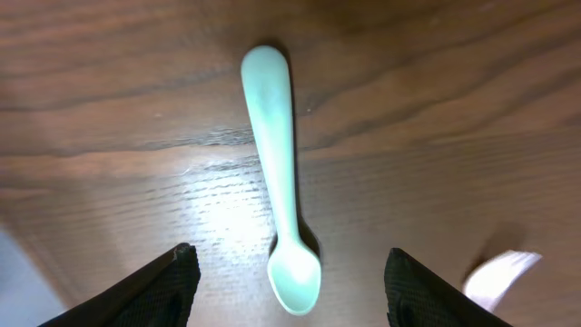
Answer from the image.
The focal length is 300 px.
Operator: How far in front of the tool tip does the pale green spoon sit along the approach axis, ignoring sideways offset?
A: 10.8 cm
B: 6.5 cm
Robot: B
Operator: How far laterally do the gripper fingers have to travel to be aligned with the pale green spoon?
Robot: right by 0.3 cm
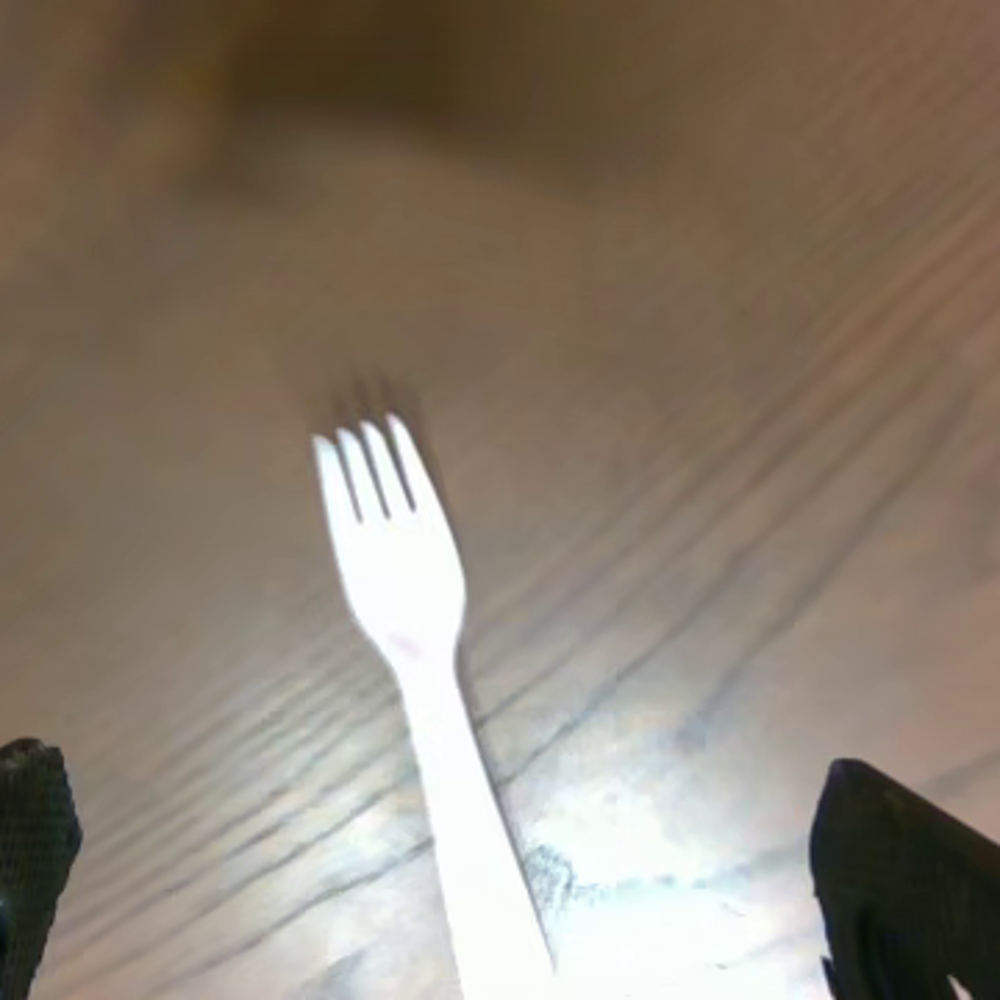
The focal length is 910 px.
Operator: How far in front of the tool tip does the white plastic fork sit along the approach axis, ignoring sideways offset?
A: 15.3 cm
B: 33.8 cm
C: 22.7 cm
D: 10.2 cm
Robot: D
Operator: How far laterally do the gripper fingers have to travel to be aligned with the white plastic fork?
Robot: left by 0.8 cm
